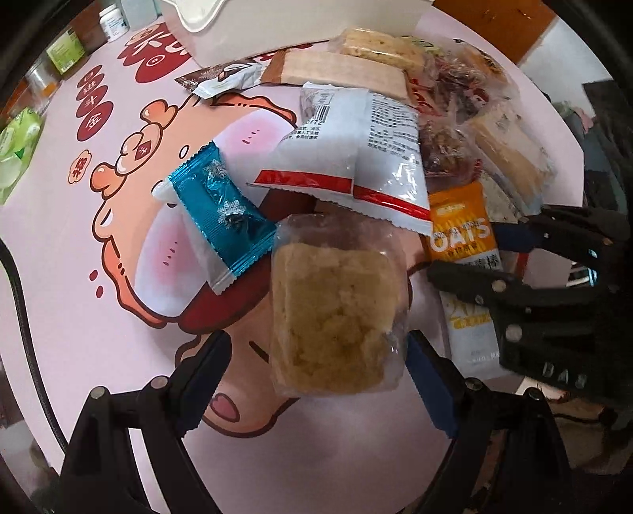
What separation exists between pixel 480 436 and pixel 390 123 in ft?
0.46

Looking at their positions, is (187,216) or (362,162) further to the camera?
(187,216)

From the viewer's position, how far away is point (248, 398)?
0.12 metres

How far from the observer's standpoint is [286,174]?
11.3cm

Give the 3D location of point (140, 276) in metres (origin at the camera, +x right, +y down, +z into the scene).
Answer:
(-0.107, 0.005, 0.122)

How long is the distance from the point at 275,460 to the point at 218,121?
230 mm

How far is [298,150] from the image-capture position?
0.360 ft

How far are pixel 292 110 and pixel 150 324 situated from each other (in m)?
0.17

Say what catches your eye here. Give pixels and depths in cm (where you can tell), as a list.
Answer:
- crumbly yellow cake (332, 308): 10.2 cm
- blue foil sweet (218, 214): 11.5 cm
- pink cartoon mat (79, 277)

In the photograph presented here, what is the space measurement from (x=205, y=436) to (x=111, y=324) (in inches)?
3.63

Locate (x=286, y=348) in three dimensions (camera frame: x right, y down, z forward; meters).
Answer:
(-0.012, 0.034, 0.099)

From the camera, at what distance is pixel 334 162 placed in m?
0.11

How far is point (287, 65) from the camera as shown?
147 millimetres

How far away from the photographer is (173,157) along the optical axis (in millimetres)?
138

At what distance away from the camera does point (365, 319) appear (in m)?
0.10

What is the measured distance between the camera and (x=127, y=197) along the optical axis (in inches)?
5.09

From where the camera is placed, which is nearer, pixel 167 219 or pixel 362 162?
pixel 362 162

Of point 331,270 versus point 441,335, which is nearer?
point 331,270
